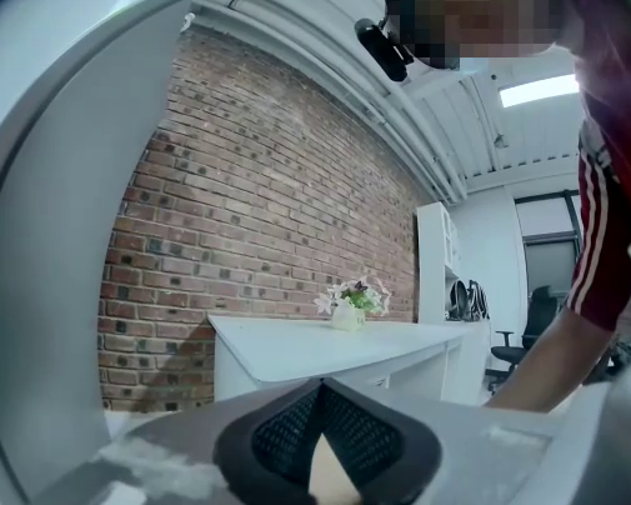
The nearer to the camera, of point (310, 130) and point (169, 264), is point (169, 264).
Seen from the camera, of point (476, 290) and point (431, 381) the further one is point (476, 290).
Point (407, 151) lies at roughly one hundred eighty-one centimetres from the camera.
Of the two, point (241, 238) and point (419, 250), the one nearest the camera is point (241, 238).
